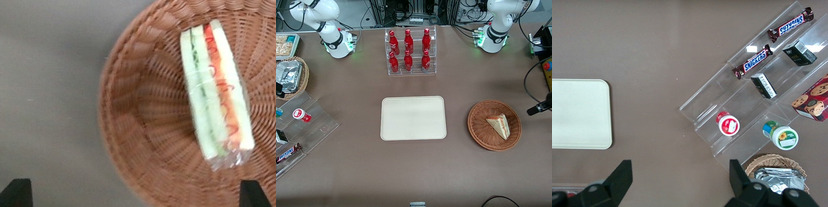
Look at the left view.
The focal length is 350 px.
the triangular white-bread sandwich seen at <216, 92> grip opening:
5.4 cm
